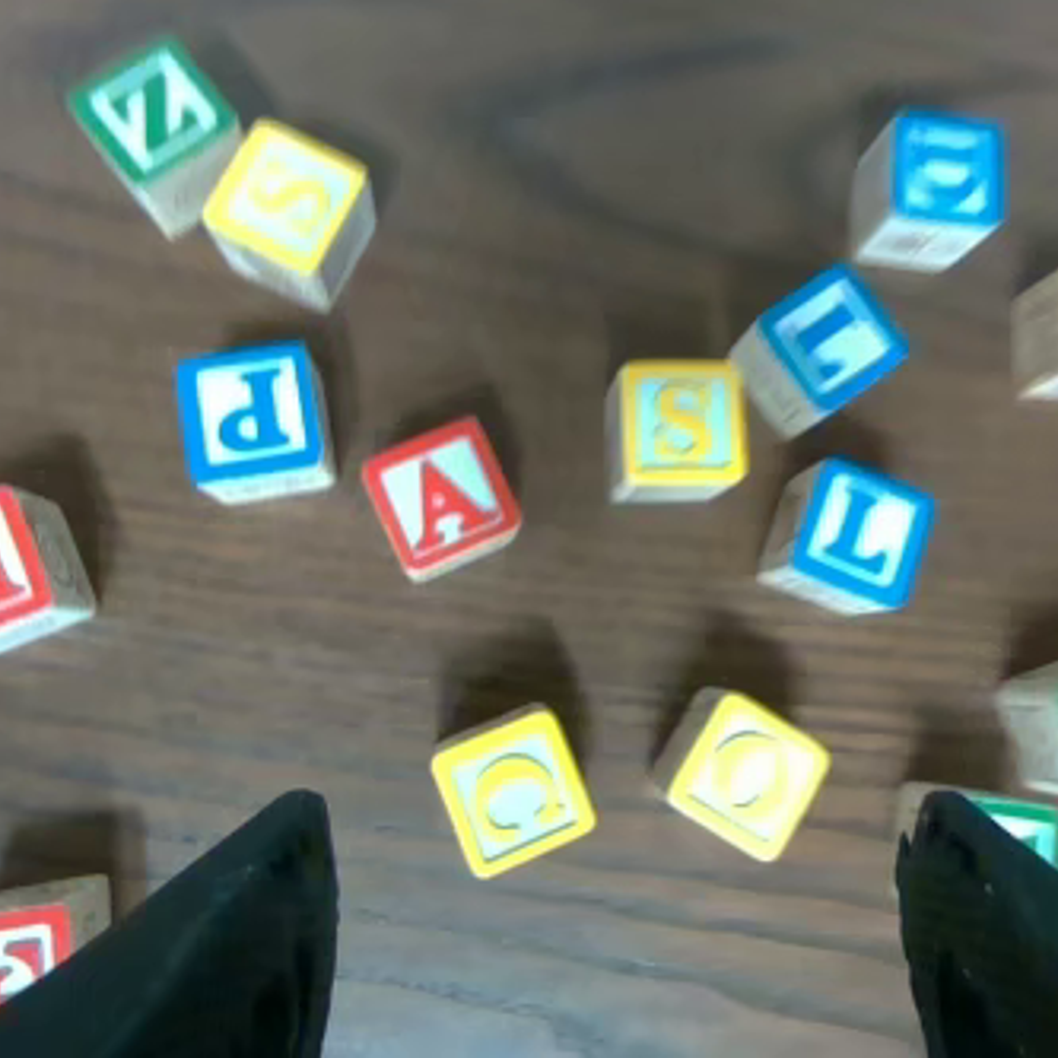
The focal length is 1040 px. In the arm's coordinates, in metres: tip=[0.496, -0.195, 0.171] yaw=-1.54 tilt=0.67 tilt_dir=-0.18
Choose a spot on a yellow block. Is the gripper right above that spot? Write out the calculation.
Yellow block: pixel (509, 776)
Spot straight below the gripper: (500, 755)
Gap right in the image ~ 0.003 m
Gap up in the image ~ -0.005 m
Image right, in the arm's axes = (cos(yaw), sin(yaw)) = (cos(-1.54), sin(-1.54)) = (0.031, -1.000)
Image up, in the arm's axes = (-sin(yaw), cos(yaw)) = (1.000, 0.031)
Move = gap right * image right + gap up * image up = 0.003 * (0.031, -1.000) + (-0.005) * (1.000, 0.031) = (-0.005, -0.003) m
Goal = tip + move = (0.496, -0.195) + (-0.005, -0.003) = (0.491, -0.198) m
Length of the move = sqrt((-0.005)**2 + (-0.003)**2) = 0.006 m
Lined up (within 0.02 m)? 0.006 < 0.02, so yes
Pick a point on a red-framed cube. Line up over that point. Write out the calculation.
Red-framed cube: pixel (436, 487)
Spot straight below the gripper: (500, 755)
Gap right in the image ~ -0.016 m
Gap up in the image ~ 0.061 m
Image right, in the arm's axes = (cos(yaw), sin(yaw)) = (cos(-1.54), sin(-1.54)) = (0.031, -1.000)
Image up, in the arm's axes = (-sin(yaw), cos(yaw)) = (1.000, 0.031)
Move = gap right * image right + gap up * image up = -0.016 * (0.031, -1.000) + 0.061 * (1.000, 0.031) = (0.061, 0.018) m
Goal = tip + move = (0.496, -0.195) + (0.061, 0.018) = (0.557, -0.177) m
Length of the move = sqrt(0.061**2 + 0.018**2) = 0.064 m
Lined up already (within 0.02 m)? 0.064 >= 0.02, so no
